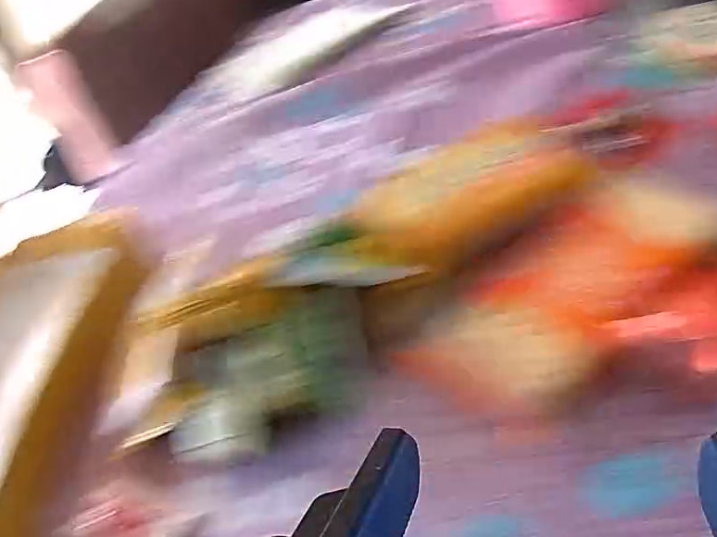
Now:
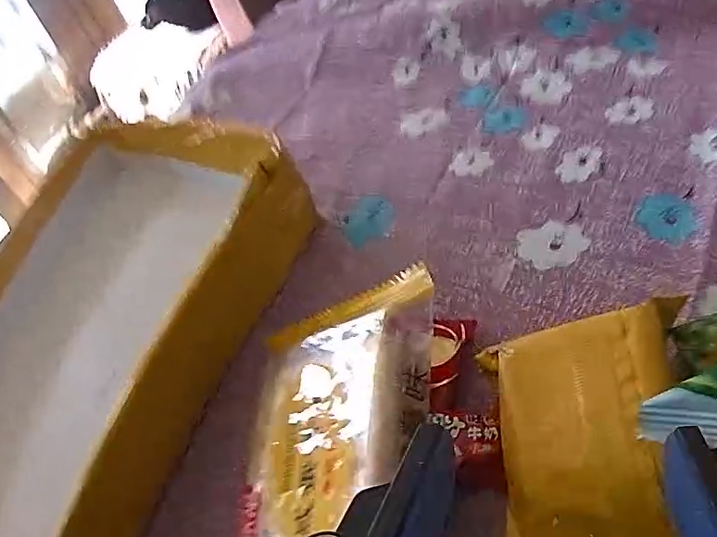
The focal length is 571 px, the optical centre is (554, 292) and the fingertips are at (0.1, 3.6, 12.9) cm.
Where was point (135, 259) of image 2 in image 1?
[32, 342]
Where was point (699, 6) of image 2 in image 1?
[405, 67]
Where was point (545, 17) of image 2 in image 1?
[307, 103]
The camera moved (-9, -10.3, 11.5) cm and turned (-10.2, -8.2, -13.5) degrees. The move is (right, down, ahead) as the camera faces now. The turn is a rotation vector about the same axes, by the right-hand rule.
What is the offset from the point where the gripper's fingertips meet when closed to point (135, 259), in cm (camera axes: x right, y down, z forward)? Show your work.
Same point in image 1: (32, 342)
Lens distortion: too large to triangulate
Estimated depth ≈ 24.9 cm
Right of the camera ≈ -22.8 cm
Down from the camera ≈ -1.8 cm
From the fingertips = (right, down, depth) − fingertips = (-22.8, -1.8, 24.9) − (0.1, 3.6, 12.9) = (-22.9, -5.4, 12.0) cm
Between the fingers? no
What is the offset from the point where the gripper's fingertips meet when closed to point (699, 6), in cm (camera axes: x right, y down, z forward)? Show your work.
Same point in image 1: (405, 67)
Lens distortion: too large to triangulate
Estimated depth ≈ 26.5 cm
Right of the camera ≈ 7.6 cm
Down from the camera ≈ -14.9 cm
From the fingertips = (right, down, depth) − fingertips = (7.6, -14.9, 26.5) − (0.1, 3.6, 12.9) = (7.5, -18.5, 13.6) cm
Between the fingers? no
